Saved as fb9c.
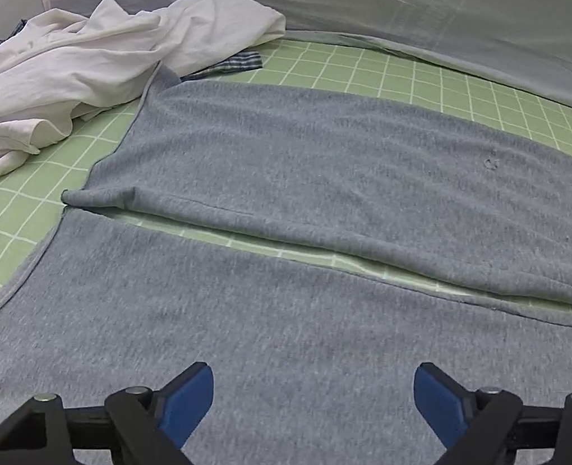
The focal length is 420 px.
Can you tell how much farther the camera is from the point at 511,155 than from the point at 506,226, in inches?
3 inches
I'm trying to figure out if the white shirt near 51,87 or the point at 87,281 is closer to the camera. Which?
the point at 87,281
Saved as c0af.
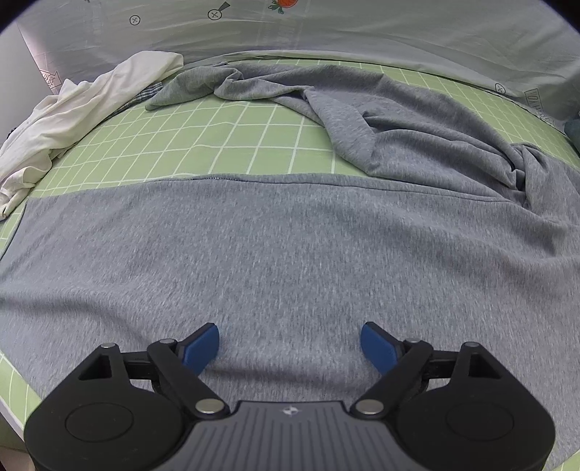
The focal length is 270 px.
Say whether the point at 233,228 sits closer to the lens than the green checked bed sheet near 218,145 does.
yes
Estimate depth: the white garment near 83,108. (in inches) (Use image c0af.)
12 inches
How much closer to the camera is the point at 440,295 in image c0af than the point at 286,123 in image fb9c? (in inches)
10 inches
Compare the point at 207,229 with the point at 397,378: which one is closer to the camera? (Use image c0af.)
the point at 397,378
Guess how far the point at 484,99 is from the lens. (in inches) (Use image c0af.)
13 inches
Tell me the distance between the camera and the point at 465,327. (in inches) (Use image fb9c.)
10 inches
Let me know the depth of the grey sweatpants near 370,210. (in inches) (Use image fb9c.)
13 inches
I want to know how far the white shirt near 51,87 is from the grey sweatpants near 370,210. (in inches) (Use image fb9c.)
13 inches
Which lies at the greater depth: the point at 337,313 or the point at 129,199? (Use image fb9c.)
the point at 129,199
